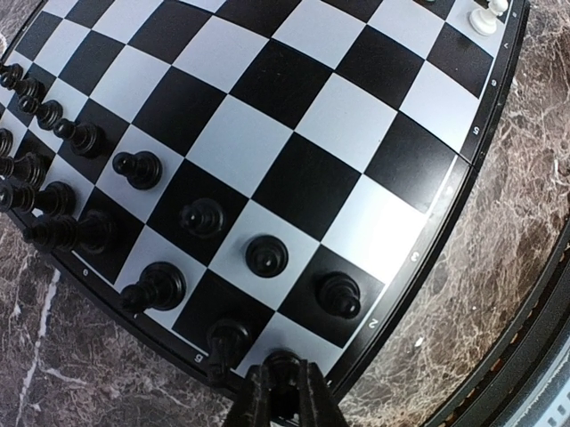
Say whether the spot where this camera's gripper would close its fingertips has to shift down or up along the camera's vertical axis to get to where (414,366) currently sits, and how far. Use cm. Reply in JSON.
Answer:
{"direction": "down", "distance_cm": 2.0}

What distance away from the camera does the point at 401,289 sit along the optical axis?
113mm

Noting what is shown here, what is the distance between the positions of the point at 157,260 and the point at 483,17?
193 millimetres

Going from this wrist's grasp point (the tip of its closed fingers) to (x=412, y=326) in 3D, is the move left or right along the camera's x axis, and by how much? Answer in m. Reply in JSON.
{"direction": "right", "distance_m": 0.061}

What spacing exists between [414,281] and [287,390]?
6.9 centimetres

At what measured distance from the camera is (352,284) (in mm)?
109

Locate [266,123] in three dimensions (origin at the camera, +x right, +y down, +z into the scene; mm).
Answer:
(-4, -36, 117)

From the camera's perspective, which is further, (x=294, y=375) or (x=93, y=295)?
(x=93, y=295)

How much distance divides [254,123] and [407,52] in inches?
3.05

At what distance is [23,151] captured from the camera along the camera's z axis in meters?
0.121

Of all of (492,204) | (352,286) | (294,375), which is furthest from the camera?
(492,204)

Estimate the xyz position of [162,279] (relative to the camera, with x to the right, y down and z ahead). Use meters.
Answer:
(-0.043, 0.024, 0.107)

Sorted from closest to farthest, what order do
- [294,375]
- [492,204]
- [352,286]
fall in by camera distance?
1. [294,375]
2. [352,286]
3. [492,204]

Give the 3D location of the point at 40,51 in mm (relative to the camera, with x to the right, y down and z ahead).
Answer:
(-139, -96, 124)

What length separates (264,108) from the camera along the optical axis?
11.7cm

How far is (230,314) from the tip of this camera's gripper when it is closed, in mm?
34

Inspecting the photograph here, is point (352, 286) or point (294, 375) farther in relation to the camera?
point (352, 286)

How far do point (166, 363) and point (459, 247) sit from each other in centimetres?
15.3

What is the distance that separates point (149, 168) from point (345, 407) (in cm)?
14.1

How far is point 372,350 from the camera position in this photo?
11.3 centimetres

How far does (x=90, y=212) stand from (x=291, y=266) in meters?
0.087

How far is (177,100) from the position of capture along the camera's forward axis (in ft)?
0.388

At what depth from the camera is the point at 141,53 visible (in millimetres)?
120

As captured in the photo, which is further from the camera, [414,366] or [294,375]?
[414,366]

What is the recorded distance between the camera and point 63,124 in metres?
0.097

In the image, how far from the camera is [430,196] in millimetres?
114

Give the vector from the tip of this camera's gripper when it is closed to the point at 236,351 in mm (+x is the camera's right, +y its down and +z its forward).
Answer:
(-18, -2, 15)
